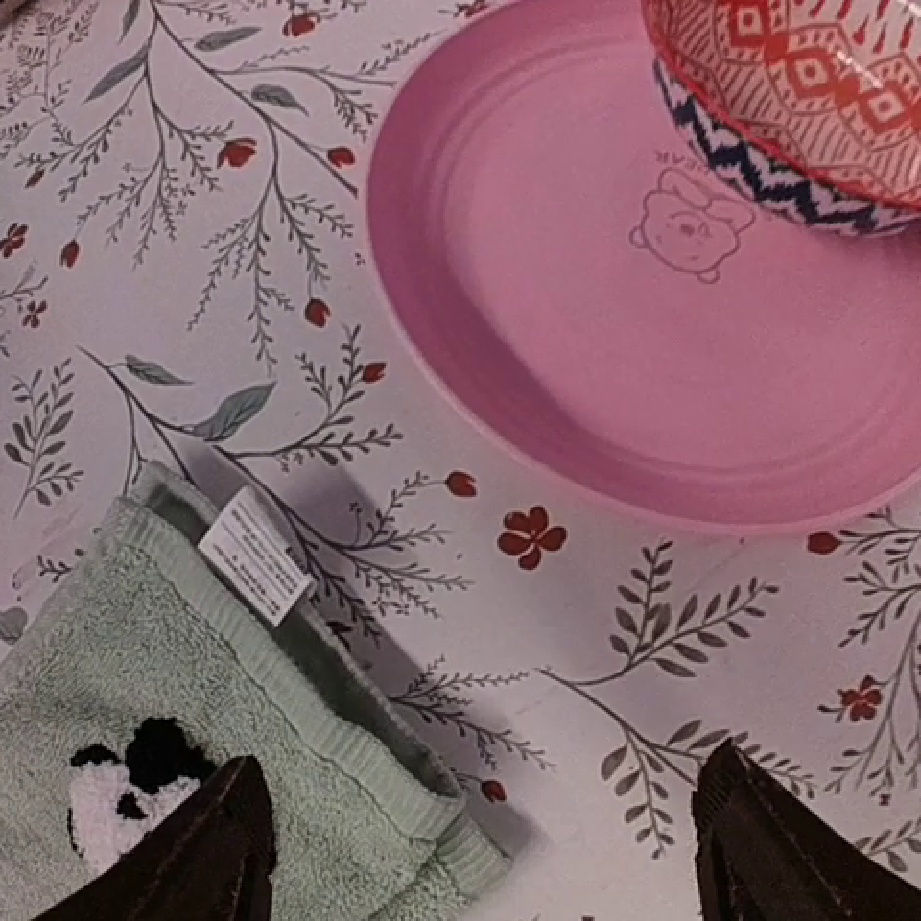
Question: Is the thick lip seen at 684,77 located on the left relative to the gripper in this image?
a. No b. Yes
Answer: a.

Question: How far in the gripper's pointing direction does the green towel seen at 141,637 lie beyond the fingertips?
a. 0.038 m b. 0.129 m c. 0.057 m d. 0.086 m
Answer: c.

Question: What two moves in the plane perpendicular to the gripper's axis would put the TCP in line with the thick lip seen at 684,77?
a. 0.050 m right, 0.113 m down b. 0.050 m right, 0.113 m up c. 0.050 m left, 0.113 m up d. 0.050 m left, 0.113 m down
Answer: b.

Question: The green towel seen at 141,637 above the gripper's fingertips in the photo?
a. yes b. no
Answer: a.

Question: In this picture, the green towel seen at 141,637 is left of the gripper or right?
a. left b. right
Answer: a.

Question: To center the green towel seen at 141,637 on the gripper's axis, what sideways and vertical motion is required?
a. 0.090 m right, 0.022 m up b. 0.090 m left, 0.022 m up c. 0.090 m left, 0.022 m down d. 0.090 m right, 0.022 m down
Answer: c.

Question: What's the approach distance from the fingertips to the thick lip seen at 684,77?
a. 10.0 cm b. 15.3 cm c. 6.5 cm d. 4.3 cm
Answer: a.

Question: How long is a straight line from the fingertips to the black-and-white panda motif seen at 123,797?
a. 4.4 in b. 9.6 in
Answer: a.

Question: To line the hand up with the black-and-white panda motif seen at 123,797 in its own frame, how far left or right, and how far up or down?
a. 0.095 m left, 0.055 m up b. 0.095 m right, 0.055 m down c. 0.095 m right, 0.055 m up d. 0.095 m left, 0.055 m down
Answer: d.

